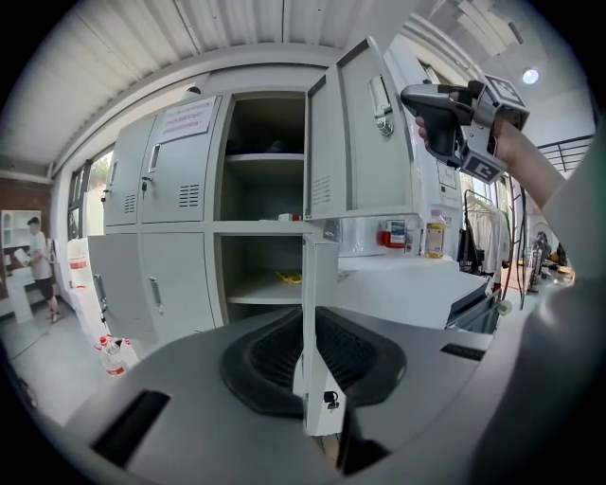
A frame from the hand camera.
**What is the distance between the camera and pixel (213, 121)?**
Close to 314 millimeters.

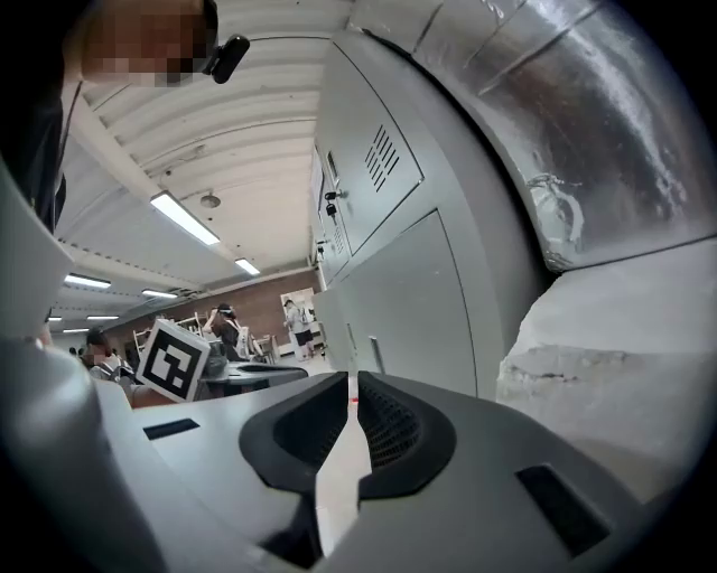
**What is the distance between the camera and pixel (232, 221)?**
Close to 2156 millimeters.

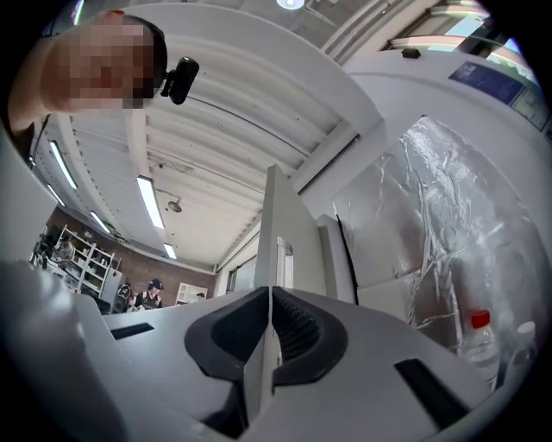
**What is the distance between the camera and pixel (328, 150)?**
Close to 1027 millimeters.

